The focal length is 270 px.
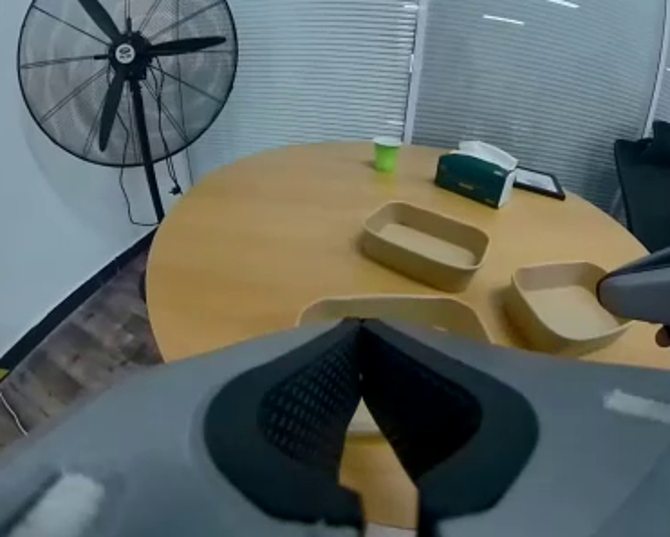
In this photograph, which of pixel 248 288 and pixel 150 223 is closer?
pixel 248 288

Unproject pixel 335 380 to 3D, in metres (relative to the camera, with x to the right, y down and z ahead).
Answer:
(0.000, 0.039, 0.097)

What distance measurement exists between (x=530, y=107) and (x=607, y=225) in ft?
2.011

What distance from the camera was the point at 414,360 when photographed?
8.2cm

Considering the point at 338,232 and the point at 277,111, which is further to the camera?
the point at 277,111

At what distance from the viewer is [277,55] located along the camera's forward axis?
838 mm

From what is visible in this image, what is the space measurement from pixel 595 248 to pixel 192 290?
657 mm

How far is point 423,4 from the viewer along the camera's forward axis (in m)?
0.616

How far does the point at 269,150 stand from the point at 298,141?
377 mm

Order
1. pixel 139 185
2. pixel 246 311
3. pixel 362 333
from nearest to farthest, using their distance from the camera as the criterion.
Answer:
pixel 362 333 < pixel 246 311 < pixel 139 185

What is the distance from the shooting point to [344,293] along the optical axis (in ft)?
1.071

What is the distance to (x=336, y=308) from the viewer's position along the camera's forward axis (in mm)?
265

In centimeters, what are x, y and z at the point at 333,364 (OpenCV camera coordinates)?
(-0.1, 3.3, 9.6)

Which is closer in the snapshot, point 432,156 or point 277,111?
point 432,156

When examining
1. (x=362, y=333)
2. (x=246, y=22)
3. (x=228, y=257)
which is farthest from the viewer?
(x=246, y=22)

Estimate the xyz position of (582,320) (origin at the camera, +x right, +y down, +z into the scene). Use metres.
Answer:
(0.301, 0.086, 0.276)

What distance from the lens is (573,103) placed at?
2.310 ft

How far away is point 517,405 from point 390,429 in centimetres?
5.6

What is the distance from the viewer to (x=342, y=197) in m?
0.515

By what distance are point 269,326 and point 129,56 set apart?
0.925 m

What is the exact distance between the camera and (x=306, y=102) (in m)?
0.937

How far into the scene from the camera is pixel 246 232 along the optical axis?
0.412m

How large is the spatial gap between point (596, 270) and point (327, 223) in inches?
16.10
